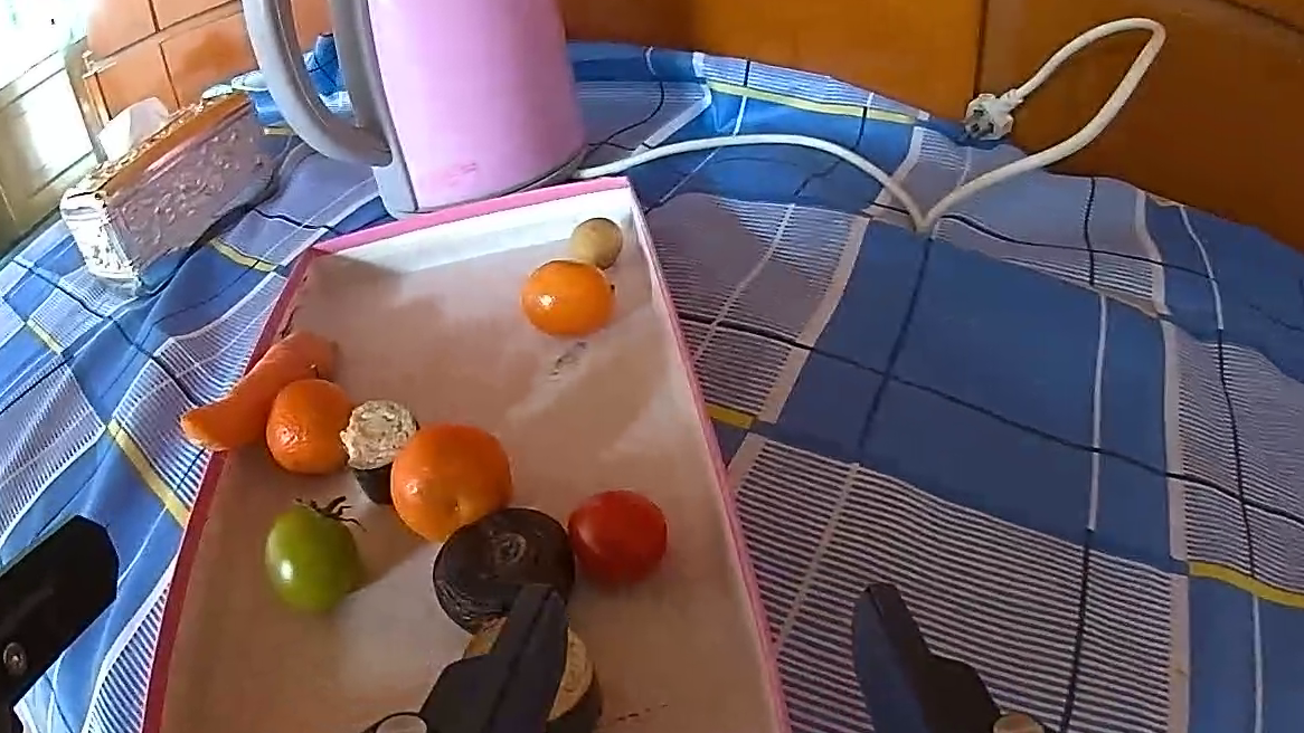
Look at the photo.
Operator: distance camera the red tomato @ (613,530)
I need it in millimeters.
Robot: Around 196 millimeters.
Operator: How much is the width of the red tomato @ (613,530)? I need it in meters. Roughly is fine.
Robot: The red tomato @ (613,530): about 0.03 meters.
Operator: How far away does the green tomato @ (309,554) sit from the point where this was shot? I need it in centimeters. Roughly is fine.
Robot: Roughly 18 centimeters from the viewpoint.
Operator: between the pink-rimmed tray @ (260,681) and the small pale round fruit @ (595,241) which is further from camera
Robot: The small pale round fruit is farther.
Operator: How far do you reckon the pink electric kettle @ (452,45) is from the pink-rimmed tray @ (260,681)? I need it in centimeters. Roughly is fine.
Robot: About 32 centimeters, straight-line.
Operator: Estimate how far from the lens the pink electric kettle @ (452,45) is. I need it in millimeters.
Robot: Its depth is about 312 millimeters.
